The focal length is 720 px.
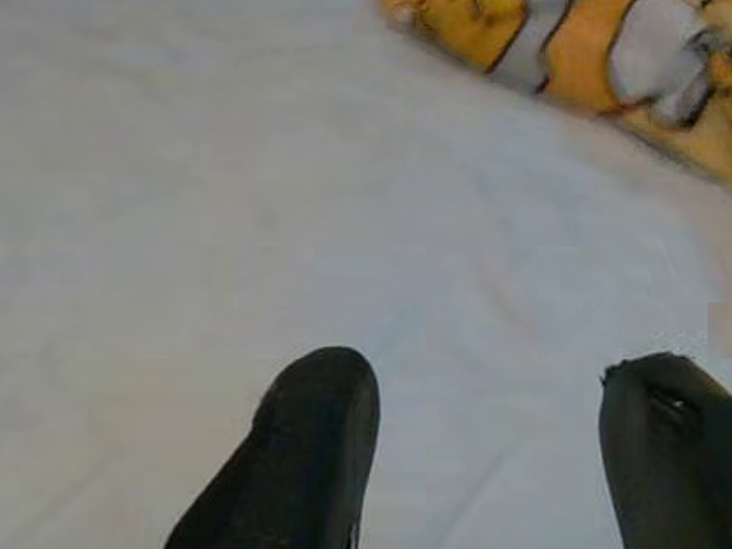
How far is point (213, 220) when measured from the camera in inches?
20.30

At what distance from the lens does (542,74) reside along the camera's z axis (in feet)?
2.038

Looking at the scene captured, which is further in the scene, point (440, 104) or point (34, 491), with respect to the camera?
point (440, 104)

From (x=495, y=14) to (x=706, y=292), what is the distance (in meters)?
0.336

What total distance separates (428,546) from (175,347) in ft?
0.619

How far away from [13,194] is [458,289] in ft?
1.135

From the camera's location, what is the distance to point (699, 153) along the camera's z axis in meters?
0.502

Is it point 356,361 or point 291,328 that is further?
point 291,328

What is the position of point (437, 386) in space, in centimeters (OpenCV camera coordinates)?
(3.8, 6.0, 37.9)

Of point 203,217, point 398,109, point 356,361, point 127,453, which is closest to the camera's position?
point 356,361

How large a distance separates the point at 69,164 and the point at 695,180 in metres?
0.477

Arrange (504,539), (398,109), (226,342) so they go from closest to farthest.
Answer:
(504,539), (226,342), (398,109)

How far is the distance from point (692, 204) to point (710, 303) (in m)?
0.105

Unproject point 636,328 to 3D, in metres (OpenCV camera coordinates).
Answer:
(0.154, 0.031, 0.397)

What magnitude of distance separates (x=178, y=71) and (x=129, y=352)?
38.8cm

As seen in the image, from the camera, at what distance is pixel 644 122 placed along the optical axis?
545mm

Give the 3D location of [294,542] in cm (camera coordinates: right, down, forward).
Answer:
(-0.6, 2.4, 6.2)

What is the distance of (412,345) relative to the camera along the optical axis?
1.325 ft

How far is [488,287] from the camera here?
435mm

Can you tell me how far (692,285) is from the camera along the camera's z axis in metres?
0.420

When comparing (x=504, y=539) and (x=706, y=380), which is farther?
(x=504, y=539)

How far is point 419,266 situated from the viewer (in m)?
0.456

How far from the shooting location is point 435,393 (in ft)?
1.233
